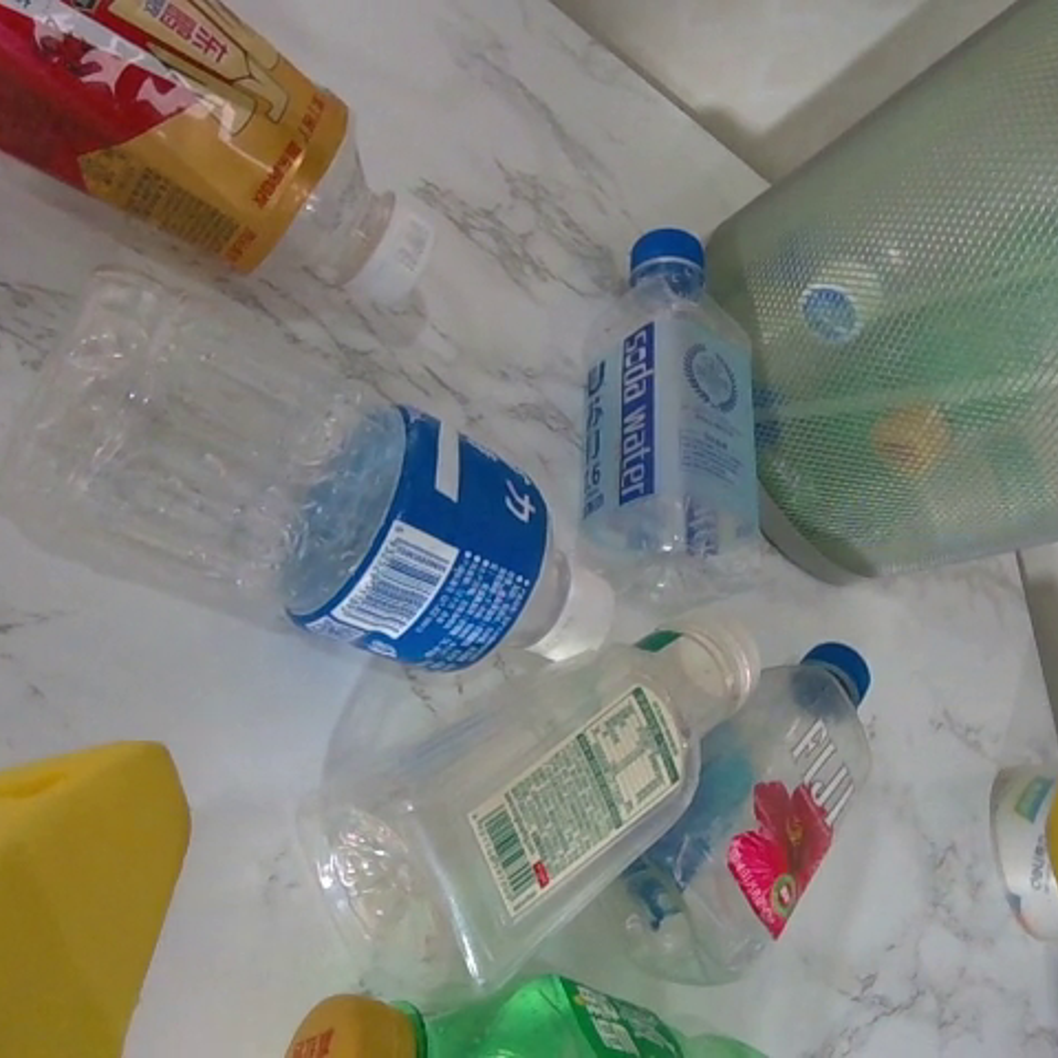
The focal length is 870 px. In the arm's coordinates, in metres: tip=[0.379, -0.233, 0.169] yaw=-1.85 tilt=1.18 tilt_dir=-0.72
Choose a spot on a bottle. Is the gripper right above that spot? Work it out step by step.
Bottle: at (393, 538)
Spot straight below the gripper: (127, 870)
Offset right in the picture ≈ 0.021 m
Offset up in the picture ≈ 0.071 m
Picture right, in the arm's axes = (cos(yaw), sin(yaw)) = (cos(-1.85), sin(-1.85)) = (-0.276, -0.961)
Picture up, in the arm's axes = (-sin(yaw), cos(yaw)) = (0.961, -0.276)
Move = offset right * picture right + offset up * picture up = 0.021 * (-0.276, -0.961) + 0.071 * (0.961, -0.276) = (0.062, -0.040) m
Goal = tip + move = (0.379, -0.233) + (0.062, -0.040) = (0.441, -0.273) m
Distance to move = sqrt(0.062^2 + (-0.040)^2) = 0.074 m
Lined up (within 0.02 m)? 0.074 >= 0.02, so no
